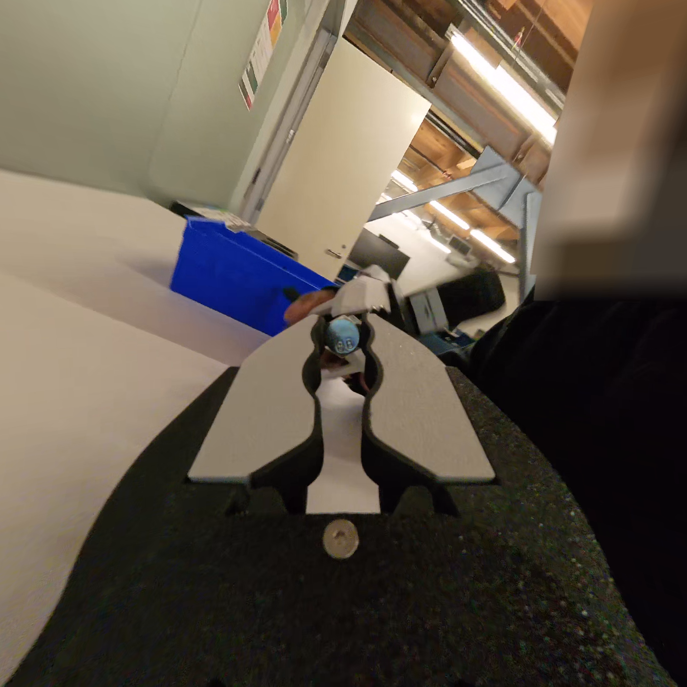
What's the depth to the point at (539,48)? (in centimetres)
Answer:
263.4 centimetres.
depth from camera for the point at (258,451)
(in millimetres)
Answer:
69 millimetres.
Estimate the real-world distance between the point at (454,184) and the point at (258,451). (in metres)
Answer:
3.788 metres.
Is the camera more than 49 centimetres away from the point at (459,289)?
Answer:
No.
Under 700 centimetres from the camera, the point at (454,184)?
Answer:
Yes.
